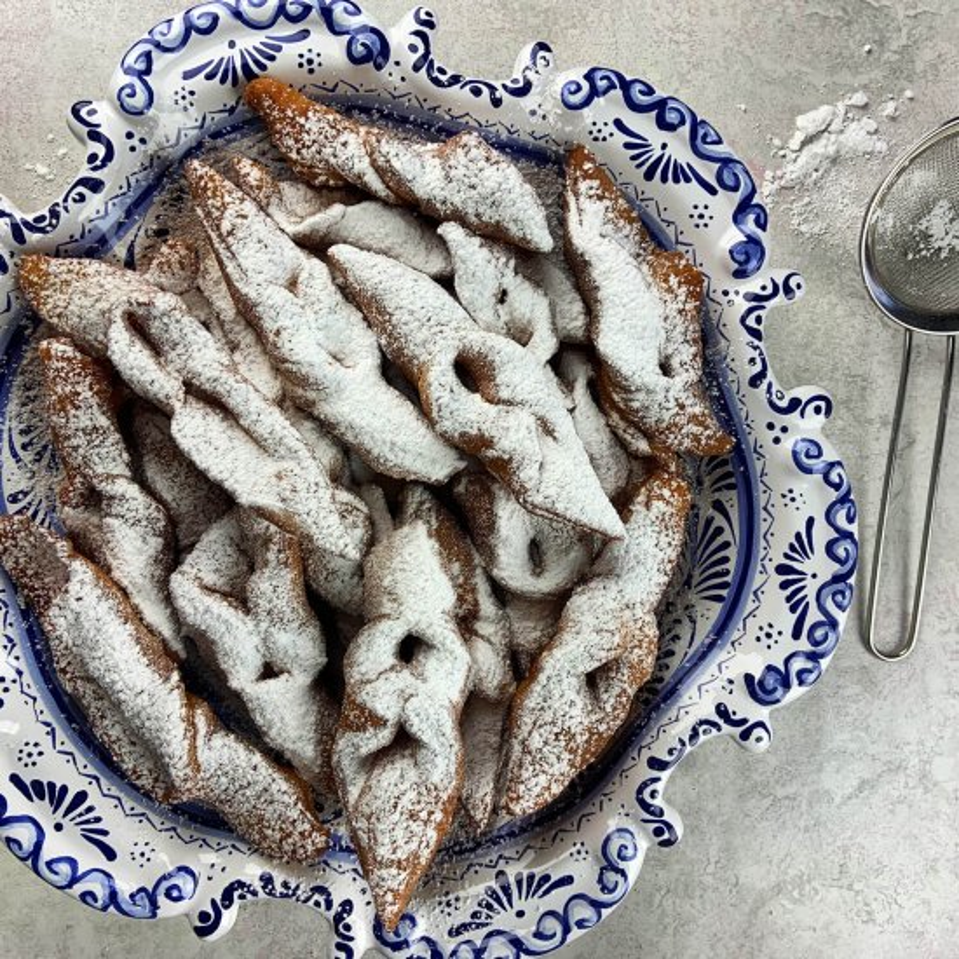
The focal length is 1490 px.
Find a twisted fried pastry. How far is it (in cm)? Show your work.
Pixel: (403, 714)
Edges: (389, 926), (417, 497)
Size in pixels = sqrt((417 - 389)^2 + (926 - 497)^2) = 430 px
Physical size: about 13.5 cm
Distance = focal length * physical size / size in pixels = 1490 * 13.5 / 430 = 46.8 cm
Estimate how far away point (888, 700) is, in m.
0.573
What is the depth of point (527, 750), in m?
0.484
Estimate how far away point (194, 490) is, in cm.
49.0
